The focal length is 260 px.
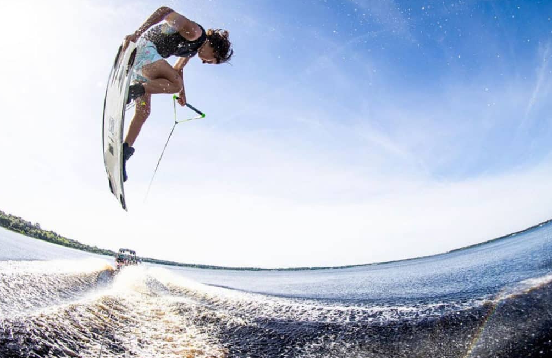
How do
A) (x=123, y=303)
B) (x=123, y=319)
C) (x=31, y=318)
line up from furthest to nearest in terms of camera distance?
(x=123, y=303) → (x=123, y=319) → (x=31, y=318)

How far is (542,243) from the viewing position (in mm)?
19255

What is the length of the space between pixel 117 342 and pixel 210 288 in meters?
7.57

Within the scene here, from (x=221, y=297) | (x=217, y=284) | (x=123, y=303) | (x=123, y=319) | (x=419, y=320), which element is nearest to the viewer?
(x=419, y=320)

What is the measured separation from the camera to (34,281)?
580 cm

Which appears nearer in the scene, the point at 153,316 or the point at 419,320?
the point at 419,320

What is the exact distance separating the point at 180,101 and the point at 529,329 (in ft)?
19.9

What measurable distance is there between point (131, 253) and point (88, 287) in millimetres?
19061

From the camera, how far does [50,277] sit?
703 centimetres

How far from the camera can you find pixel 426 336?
2.63 m

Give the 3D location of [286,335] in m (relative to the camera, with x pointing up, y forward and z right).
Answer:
(-1.91, 3.14, 0.12)

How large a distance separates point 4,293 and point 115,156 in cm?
281

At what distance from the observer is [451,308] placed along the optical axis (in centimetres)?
357

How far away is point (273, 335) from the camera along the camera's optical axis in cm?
315

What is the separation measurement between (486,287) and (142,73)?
302 inches

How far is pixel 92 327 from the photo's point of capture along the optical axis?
2.97 metres

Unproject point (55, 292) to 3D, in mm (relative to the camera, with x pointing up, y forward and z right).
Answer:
(-2301, 5158, -4436)

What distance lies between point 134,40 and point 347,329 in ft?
16.4

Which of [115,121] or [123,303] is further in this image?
[123,303]

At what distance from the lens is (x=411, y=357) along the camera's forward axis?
2.24 meters

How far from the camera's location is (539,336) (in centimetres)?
218

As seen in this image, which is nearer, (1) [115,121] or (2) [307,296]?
(1) [115,121]

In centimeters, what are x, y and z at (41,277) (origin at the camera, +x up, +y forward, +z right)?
(-258, 668, -612)
